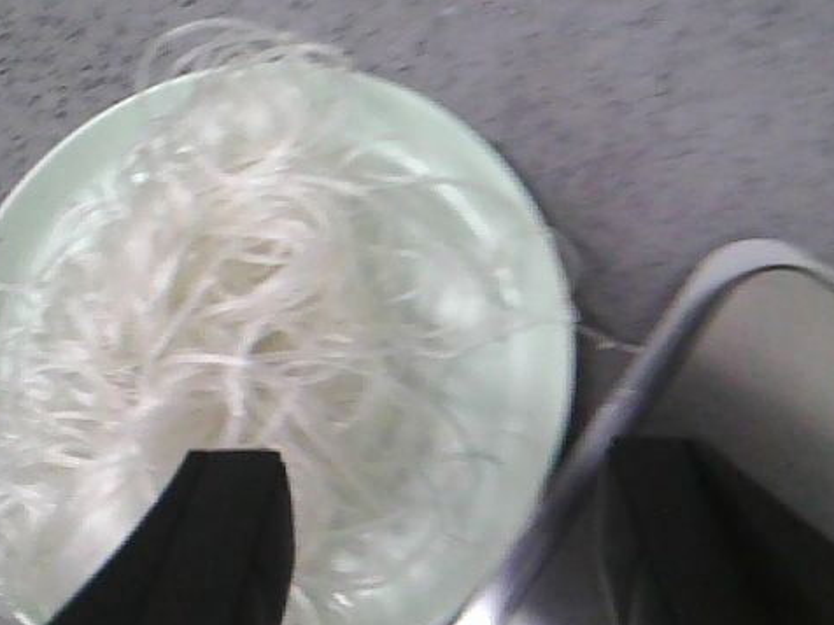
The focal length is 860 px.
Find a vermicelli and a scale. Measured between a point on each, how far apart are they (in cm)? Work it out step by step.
Vermicelli: pixel (254, 312), depth ≈ 21.2 cm
Scale: pixel (815, 398), depth ≈ 23.3 cm
Gap in the image plane ≈ 14.8 cm
Depth gap = 23.3 − 21.2 = 2.1 cm
Total distance = √(gap in the image plane² + depth gap²) = √(14.8² + 2.1²) = 14.9 cm
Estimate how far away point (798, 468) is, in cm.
23.0
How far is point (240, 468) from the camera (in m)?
0.103
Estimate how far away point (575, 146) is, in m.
0.282
